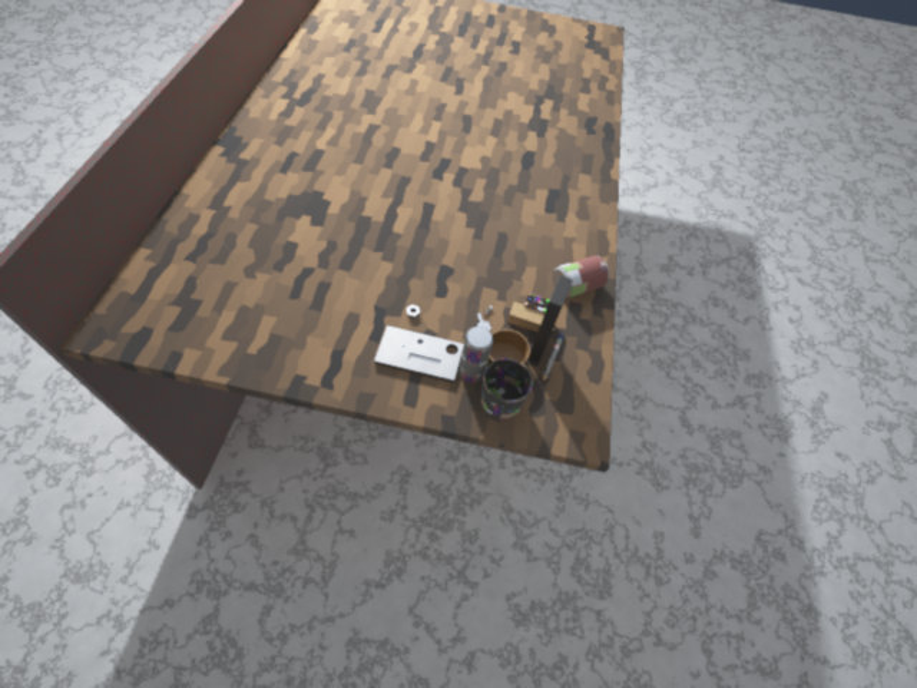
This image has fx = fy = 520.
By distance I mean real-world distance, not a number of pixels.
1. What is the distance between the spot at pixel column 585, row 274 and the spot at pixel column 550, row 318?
10 inches
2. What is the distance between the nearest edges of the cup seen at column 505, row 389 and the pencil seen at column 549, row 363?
2 inches
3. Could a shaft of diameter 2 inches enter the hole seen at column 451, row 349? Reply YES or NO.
NO
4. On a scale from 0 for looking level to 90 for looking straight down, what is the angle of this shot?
57 deg
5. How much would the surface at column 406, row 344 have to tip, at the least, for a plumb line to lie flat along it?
90 deg
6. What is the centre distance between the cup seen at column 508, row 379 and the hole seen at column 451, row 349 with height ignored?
6 inches
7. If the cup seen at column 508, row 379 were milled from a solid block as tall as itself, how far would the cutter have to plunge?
3 inches
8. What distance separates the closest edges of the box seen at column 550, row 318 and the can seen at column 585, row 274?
4 inches
